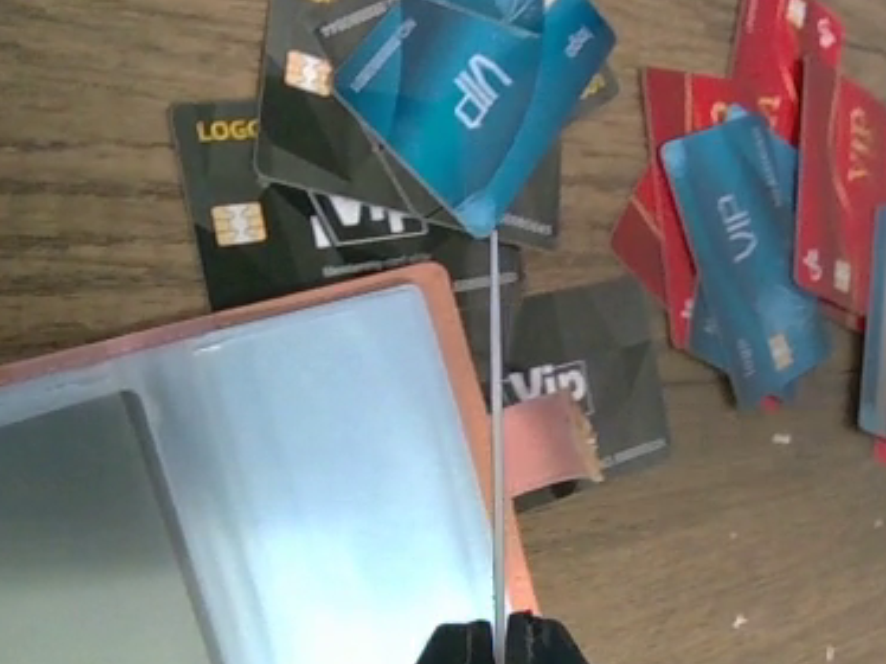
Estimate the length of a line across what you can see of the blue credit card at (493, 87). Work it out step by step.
Real size ≈ 5.5 cm
Edges: (393, 7), (556, 138)
Size in pixels = √((556 - 393)² + (138 - 7)²) = 209 px
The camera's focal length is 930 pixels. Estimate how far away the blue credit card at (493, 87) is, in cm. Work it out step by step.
Distance = focal length · real size / size in pixels = 930 · 5.5 / 209 = 24.5 cm
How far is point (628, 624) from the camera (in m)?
0.26
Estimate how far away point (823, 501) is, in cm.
31.3
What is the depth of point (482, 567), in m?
0.22
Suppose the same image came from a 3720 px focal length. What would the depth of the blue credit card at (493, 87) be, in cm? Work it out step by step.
Distance = focal length · real size / size in pixels = 3720 · 5.5 / 209 = 97.9 cm
